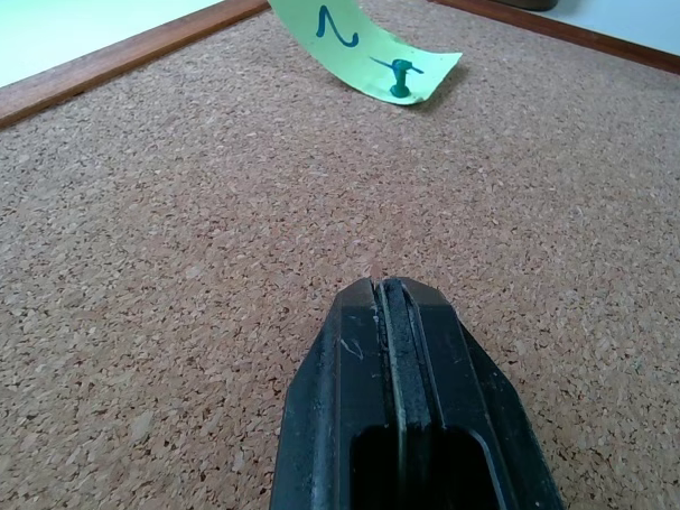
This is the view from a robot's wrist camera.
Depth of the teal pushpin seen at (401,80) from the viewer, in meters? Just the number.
0.183
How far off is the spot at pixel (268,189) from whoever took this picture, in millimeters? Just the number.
138
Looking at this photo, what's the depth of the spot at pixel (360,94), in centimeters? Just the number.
18.1
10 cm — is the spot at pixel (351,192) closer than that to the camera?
No.
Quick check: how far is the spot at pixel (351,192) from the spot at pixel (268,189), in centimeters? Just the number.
2.6
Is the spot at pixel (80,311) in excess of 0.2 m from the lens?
No.
